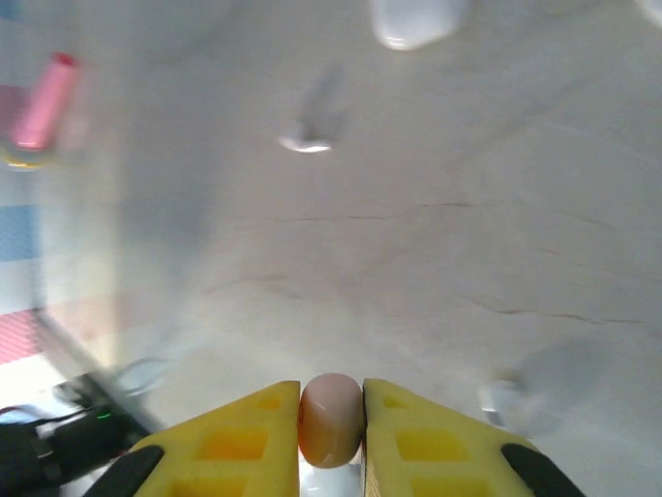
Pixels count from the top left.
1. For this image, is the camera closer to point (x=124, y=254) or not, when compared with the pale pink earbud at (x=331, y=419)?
No
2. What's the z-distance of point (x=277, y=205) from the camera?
It's roughly 0.271 meters from the lens.
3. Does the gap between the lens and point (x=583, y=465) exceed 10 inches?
No
